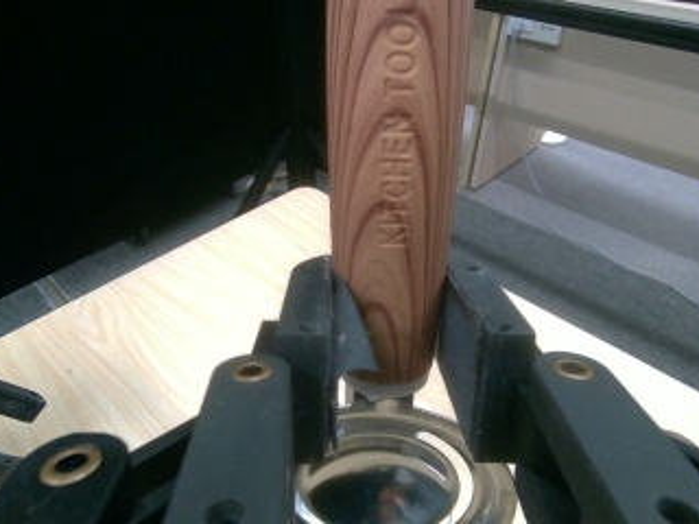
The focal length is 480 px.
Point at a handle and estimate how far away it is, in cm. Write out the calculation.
Pixel: (394, 164)
Endpoints: (330, 193), (455, 193)
Size in the image = 455 - 330 = 125 px
True size ≈ 2.3 cm
Depth = focal length · true size / size in the image = 480 · 2.3 / 125 = 8.8 cm
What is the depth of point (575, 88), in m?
1.47
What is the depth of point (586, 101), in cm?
146.8
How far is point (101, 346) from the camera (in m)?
0.48
